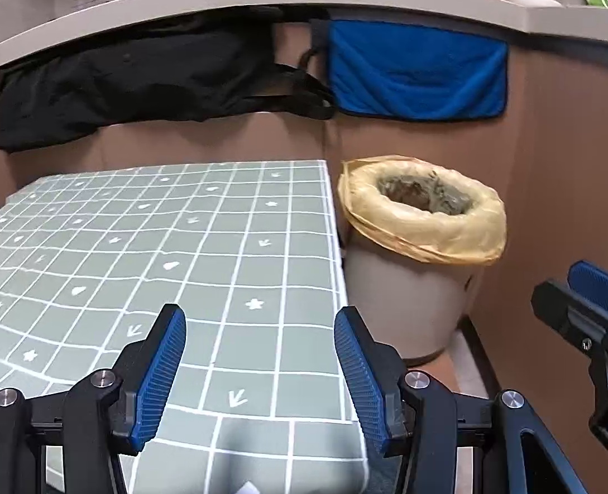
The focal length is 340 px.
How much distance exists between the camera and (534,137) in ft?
1.761

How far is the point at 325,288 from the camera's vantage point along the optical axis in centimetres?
33.0

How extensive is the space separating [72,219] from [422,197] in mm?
597

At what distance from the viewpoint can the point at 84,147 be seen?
0.582 m

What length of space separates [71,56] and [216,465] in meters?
0.695

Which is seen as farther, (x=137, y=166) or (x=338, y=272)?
(x=137, y=166)

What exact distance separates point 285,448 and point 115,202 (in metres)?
0.453

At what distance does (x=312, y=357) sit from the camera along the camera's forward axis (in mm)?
259

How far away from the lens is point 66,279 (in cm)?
31.7

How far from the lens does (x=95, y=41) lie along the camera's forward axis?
0.462m

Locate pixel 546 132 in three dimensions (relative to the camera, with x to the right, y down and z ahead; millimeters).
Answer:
(464, -199, 498)

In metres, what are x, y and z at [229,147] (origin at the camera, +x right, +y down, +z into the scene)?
(-0.135, -0.182, 0.600)

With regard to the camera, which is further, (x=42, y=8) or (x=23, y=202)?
(x=42, y=8)

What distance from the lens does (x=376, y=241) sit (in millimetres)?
463

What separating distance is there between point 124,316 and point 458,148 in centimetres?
62.4

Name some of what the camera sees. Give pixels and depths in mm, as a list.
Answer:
- blue towel (419, 68): 517 mm
- green checked cloth (145, 258): 357 mm
- counter ledge (201, 1): 434 mm
- yellow bag (425, 230): 427 mm
- black bag (134, 80): 489 mm
- pale bin (402, 292): 486 mm

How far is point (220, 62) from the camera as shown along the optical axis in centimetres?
49.0

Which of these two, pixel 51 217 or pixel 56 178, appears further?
pixel 56 178
